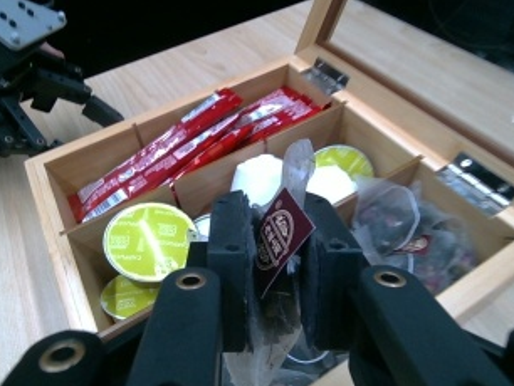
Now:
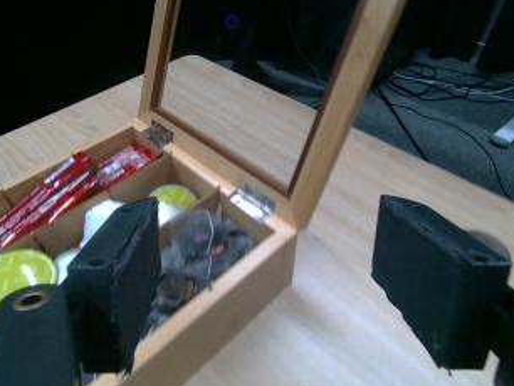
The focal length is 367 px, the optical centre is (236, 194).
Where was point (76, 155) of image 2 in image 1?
[221, 91]
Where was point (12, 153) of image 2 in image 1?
[132, 87]
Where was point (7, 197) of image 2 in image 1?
[138, 133]
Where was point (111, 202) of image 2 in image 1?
[270, 157]
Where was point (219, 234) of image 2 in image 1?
[421, 223]
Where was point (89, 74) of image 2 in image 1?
[195, 18]
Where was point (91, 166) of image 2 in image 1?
[238, 109]
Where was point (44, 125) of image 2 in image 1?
[166, 59]
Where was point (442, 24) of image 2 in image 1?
out of view
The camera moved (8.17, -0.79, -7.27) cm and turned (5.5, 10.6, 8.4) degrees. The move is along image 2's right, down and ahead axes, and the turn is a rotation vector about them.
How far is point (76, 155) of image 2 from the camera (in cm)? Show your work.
Same point in image 1: (221, 91)
Lens distortion: small
With the camera's turn undone = (221, 91) rotated by (-5.5, -10.6, -8.4) degrees = (140, 134)
Disparity in x = 140 − 76 = 64 px
Pixels from centre = 140 − 236 = -96 px
Depth = (focal length × move right − pixels from centre × move ahead) ÷ disparity = (367 × 8.17 − (-96) × (-7.27)) ÷ 64 = (2998.39 − 697.92) ÷ 64 = 2300.47 ÷ 64 = 35.9 cm
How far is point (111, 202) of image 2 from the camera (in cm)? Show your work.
Same point in image 1: (270, 157)
Lens distortion: small
With the camera's turn undone = (270, 157) rotated by (-5.5, -10.6, -8.4) degrees = (199, 193)
Disparity in x = 199 − 111 = 88 px
Pixels from centre = 199 − 236 = -37 px
Depth = (focal length × move right − pixels from centre × move ahead) ÷ disparity = (367 × 8.17 − (-37) × (-7.27)) ÷ 88 = (2998.39 − 268.99) ÷ 88 = 2729.4 ÷ 88 = 31.0 cm
